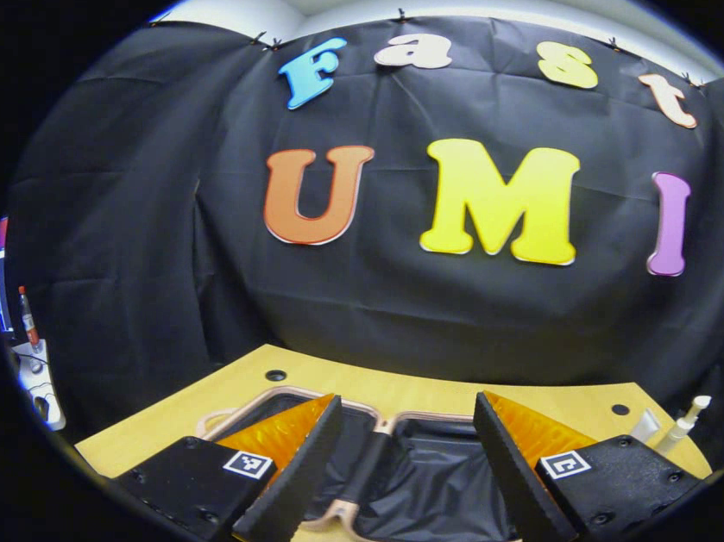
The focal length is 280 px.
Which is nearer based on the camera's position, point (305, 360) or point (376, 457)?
point (376, 457)

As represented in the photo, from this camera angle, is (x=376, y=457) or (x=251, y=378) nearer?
(x=376, y=457)

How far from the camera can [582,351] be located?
1.484 ft

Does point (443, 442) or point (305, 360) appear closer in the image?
point (443, 442)

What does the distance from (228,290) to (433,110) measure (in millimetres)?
771

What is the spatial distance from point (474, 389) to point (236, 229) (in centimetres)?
76.0

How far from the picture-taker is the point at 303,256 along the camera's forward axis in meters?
0.656

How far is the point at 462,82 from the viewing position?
482mm

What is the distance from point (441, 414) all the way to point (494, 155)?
0.575 metres

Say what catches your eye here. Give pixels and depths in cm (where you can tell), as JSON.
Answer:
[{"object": "tube", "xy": [645, 425]}, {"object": "pump bottle", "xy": [685, 422]}, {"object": "wooden table", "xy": [400, 389], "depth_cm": 53.2}, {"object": "suitcase", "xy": [419, 482], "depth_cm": 25.7}]

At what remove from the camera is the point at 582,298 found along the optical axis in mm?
443

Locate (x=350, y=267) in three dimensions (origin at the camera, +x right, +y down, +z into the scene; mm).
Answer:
(-26, -9, 619)

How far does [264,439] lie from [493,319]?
53.8 centimetres

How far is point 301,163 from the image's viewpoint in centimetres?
63.5

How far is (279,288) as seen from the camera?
0.691 meters

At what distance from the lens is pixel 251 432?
0.091 meters

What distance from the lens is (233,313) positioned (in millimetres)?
759

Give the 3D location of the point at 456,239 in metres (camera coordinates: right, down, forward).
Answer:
(0.191, -0.073, 0.528)
